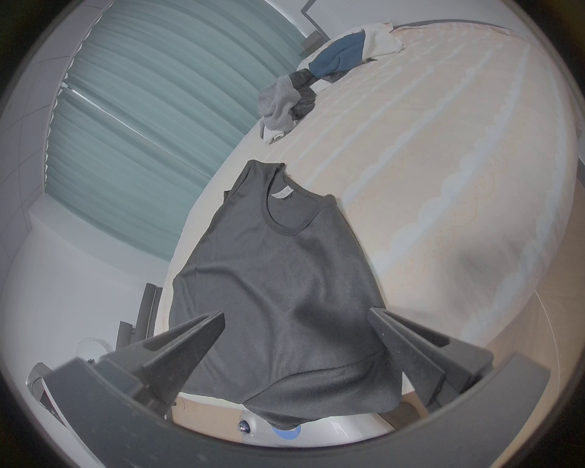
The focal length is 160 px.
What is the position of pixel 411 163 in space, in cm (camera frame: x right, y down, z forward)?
(11.2, -6.7, 11.8)

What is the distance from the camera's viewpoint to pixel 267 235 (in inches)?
8.70

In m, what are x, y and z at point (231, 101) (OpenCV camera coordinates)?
(-0.564, -1.235, 1.140)

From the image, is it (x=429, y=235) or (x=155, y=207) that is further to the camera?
(x=155, y=207)

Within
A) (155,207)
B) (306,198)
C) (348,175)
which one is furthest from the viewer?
(155,207)

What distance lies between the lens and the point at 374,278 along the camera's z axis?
4.08 inches

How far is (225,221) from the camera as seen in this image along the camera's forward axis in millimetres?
380

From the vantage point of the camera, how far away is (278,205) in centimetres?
23.4

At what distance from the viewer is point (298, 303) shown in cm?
13.4

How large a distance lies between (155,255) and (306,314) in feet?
9.401

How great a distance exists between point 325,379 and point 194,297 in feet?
1.164

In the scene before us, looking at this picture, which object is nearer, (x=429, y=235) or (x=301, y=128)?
(x=429, y=235)

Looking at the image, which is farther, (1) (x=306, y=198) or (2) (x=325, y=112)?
(2) (x=325, y=112)

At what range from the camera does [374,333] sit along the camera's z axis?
0.274ft

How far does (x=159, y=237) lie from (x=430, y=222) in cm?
264.6

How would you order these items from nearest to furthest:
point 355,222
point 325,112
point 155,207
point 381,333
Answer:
point 381,333
point 355,222
point 325,112
point 155,207

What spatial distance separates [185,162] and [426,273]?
1920 mm

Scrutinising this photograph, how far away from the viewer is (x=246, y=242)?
0.838 ft

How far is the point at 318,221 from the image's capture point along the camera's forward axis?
156mm

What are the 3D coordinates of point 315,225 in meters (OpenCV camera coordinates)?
(0.024, -0.009, 0.161)

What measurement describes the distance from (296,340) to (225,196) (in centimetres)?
45.3

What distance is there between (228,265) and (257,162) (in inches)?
10.22

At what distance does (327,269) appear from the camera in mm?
132
